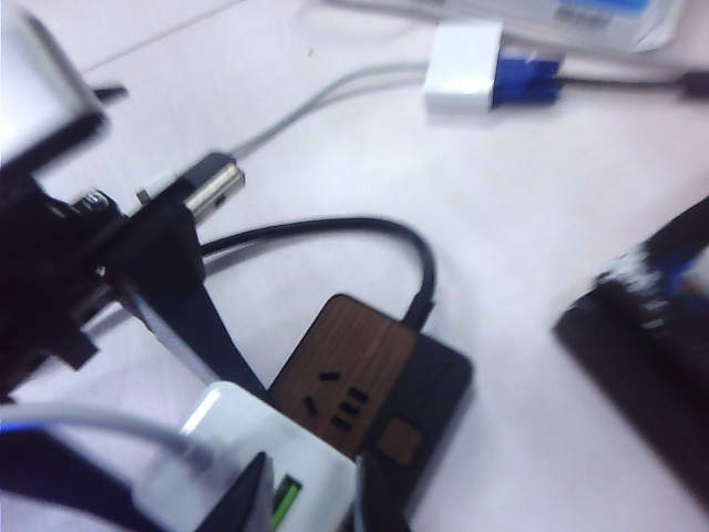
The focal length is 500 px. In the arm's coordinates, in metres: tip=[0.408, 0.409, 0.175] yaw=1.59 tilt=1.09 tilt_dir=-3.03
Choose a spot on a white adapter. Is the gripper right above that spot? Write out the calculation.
White adapter: pixel (461, 72)
Spot straight below the gripper: (352, 487)
Error right in the image ≈ 0.045 m
Error up in the image ≈ 0.236 m
Image right, in the arm's axes = (cos(yaw), sin(yaw)) = (cos(1.59), sin(1.59)) = (-0.019, 1.000)
Image up, in the arm's axes = (-sin(yaw), cos(yaw)) = (-1.000, -0.019)
Move = error right × image right + error up × image up = 0.045 × (-0.019, 1.000) + 0.236 × (-1.000, -0.019) = (-0.237, 0.041) m
Goal = tip + move = (0.408, 0.409) + (-0.237, 0.041) = (0.171, 0.450) m
Length of the move = √((-0.237)² + 0.041²) = 0.241 m
Lined up (within 0.02 m)? 0.241 ≥ 0.02, so no
